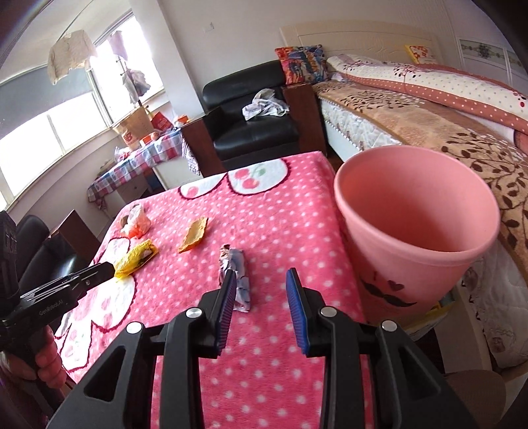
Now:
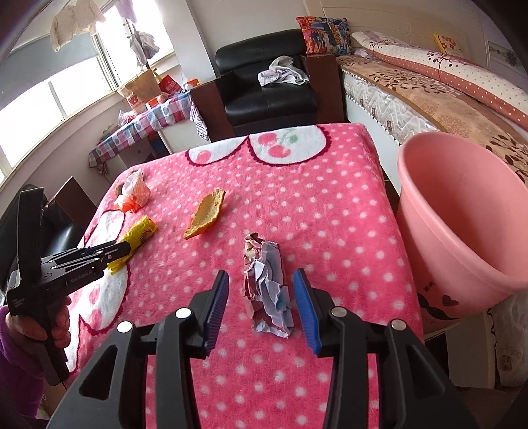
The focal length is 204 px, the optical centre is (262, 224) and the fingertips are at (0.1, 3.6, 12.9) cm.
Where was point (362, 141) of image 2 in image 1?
[316, 166]
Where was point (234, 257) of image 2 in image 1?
[214, 263]
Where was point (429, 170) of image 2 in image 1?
[378, 181]
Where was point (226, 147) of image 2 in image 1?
[210, 183]
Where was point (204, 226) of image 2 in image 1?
[193, 244]
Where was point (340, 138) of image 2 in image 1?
[298, 167]
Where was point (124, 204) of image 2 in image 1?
[130, 231]
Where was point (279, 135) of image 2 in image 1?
[251, 170]
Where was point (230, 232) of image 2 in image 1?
[212, 247]
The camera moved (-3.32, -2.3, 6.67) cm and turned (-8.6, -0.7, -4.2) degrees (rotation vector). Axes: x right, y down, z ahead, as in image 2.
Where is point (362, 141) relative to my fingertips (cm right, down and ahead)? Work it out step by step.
Same point in image 1: (316, 166)
Lens distortion: too large to triangulate
Depth by eye ≈ 23.3 cm
Right of the camera ≈ 13.4 cm
Down from the camera ≈ -11.2 cm
From the fingertips = (right, down, depth) − fingertips = (13.4, -11.2, 23.3) − (0.1, 3.6, 12.9) = (13.3, -14.8, 10.4) cm
If I closed now, would that point be between the fingertips? no
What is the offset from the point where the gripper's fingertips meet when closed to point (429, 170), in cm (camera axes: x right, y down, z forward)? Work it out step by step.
Same point in image 1: (378, 181)
Lens distortion: too large to triangulate
Depth by eye ≈ 19.6 cm
Right of the camera ≈ 22.2 cm
Down from the camera ≈ -7.1 cm
From the fingertips = (right, down, depth) − fingertips = (22.2, -7.1, 19.6) − (0.1, 3.6, 12.9) = (22.1, -10.7, 6.7) cm
If I closed now, would that point be between the fingertips? no
